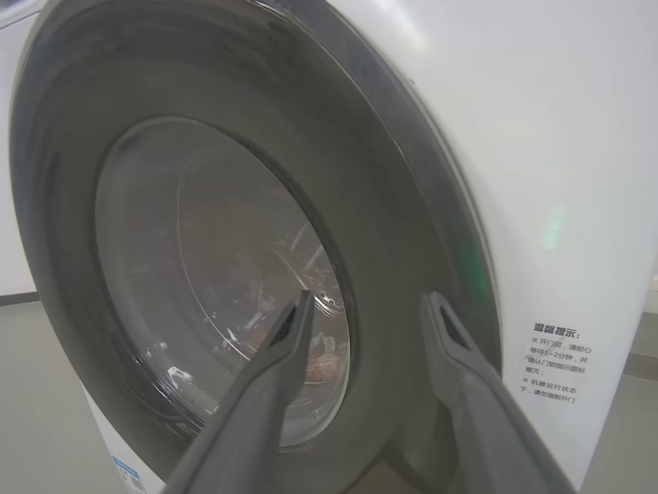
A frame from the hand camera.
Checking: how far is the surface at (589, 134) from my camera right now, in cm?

It's 13.3 centimetres away.

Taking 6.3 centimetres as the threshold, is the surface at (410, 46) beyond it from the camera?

yes

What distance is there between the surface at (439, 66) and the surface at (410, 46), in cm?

Estimated: 1.7 centimetres.

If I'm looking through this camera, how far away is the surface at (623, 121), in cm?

Roughly 12.6 centimetres from the viewpoint.

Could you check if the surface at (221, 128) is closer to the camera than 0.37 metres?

yes

